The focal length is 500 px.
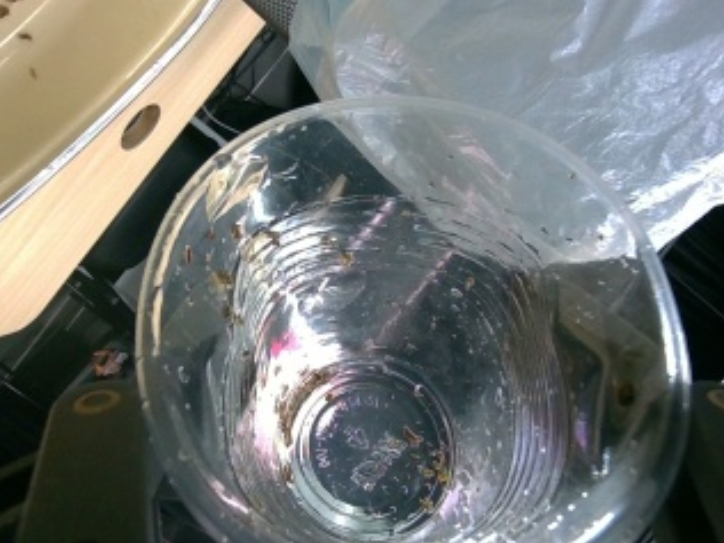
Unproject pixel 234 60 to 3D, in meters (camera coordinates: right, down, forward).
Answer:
(-0.125, -0.207, 0.481)

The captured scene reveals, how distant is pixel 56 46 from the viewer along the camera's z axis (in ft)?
0.850

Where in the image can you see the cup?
(402, 342)

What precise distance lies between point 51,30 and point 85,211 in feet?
0.589

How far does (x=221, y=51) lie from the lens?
0.440 meters

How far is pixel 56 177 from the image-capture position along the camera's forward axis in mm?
330

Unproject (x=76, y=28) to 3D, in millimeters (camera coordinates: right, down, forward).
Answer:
(-158, -134, 265)

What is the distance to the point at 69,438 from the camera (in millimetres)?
62

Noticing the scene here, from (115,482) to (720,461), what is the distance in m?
0.072

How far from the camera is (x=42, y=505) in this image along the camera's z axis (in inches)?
2.07

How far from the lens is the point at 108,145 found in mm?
368

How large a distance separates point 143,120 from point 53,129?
9.9 cm

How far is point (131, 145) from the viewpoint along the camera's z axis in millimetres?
400

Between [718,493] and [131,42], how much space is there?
0.367m

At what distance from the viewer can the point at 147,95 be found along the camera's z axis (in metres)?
0.372
